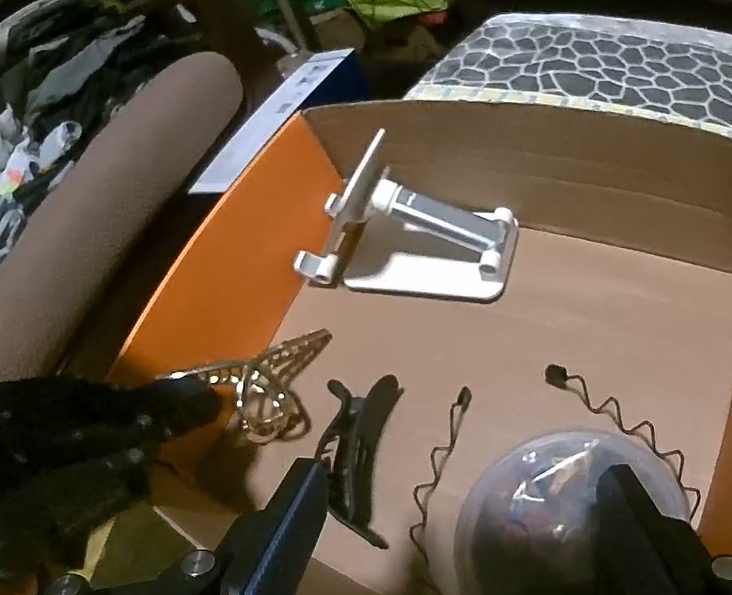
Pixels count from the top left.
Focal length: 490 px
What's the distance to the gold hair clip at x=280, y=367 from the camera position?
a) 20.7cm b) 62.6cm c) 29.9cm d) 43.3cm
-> c) 29.9cm
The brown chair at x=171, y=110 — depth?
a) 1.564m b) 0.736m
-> b) 0.736m
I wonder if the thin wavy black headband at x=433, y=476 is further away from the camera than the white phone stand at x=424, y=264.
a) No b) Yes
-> a) No
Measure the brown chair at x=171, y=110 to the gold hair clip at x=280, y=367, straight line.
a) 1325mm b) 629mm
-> b) 629mm
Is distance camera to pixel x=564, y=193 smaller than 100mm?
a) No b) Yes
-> a) No
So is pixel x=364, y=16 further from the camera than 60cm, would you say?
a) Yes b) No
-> a) Yes
